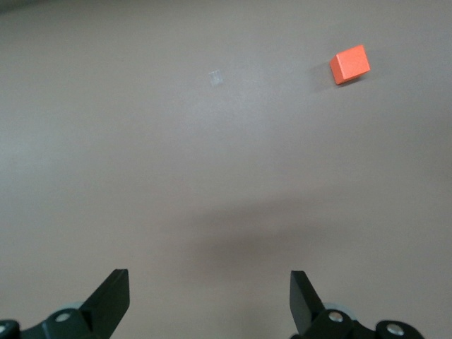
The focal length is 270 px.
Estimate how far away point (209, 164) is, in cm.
58.4
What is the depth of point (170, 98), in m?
0.57
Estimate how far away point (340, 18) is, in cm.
52.7
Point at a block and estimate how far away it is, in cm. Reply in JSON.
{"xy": [349, 63], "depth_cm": 49.8}
